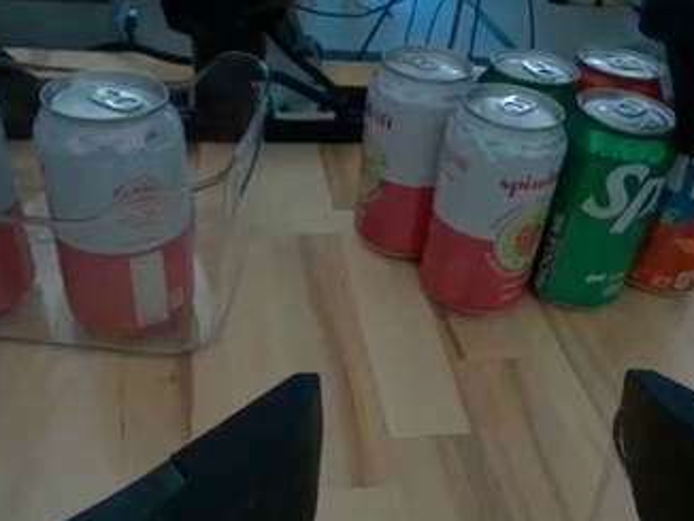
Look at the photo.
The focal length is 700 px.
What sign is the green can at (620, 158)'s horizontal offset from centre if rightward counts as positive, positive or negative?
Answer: Positive.
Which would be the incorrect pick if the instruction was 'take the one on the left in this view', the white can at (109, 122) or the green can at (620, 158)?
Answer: The green can.
